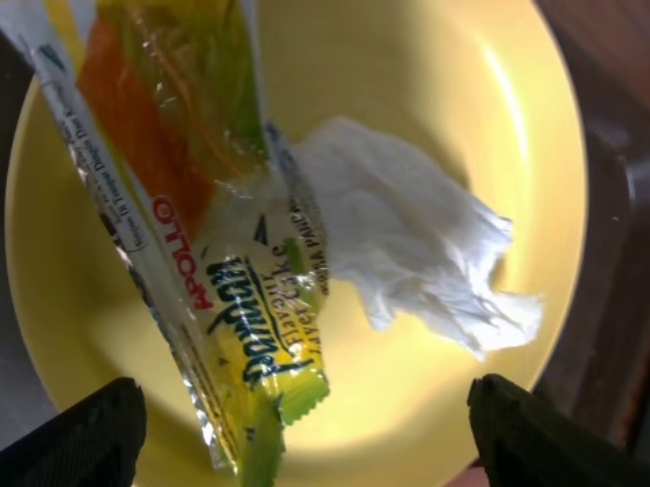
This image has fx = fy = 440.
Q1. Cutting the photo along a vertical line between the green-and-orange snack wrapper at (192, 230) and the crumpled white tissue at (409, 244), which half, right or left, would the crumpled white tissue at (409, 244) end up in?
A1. Right

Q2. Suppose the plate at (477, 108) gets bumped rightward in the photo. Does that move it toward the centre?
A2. No

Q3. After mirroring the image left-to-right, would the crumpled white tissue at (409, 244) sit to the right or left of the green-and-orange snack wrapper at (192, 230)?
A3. Left

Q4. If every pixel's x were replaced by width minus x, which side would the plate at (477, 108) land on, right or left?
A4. Left

